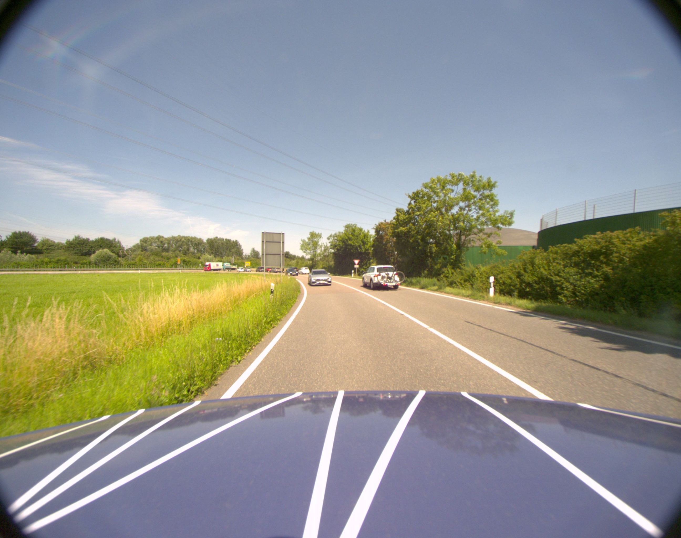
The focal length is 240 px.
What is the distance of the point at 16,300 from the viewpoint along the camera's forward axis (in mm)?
17495

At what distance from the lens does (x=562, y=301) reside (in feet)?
26.9

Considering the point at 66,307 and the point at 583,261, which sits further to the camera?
the point at 66,307

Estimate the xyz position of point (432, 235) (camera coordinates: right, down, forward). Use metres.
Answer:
(7.31, -2.88, 19.22)

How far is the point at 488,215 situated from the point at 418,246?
6.37 meters

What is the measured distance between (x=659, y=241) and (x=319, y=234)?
56956 mm

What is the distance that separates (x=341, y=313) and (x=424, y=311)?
304cm

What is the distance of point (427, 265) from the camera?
20.2 m

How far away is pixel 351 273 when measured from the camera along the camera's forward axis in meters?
38.8

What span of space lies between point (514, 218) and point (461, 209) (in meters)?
3.72

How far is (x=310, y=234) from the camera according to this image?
58534 mm

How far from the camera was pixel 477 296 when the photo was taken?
10.6m

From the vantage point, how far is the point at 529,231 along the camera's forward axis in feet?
113

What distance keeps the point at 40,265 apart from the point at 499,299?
379 ft

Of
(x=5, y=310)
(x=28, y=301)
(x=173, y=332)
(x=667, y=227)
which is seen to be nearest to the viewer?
(x=173, y=332)

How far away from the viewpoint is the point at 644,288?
641 cm

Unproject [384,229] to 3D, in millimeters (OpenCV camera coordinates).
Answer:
(4754, -4710, 26570)

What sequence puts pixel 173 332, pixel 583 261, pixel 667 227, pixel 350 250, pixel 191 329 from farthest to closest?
pixel 350 250 > pixel 583 261 > pixel 667 227 > pixel 191 329 > pixel 173 332

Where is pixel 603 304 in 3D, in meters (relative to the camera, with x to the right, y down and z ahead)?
(7.86, 0.99, 7.19)

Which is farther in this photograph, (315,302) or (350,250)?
(350,250)

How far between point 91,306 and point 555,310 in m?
25.0

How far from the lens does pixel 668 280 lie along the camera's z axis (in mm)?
6205

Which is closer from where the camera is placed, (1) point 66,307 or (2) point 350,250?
(1) point 66,307
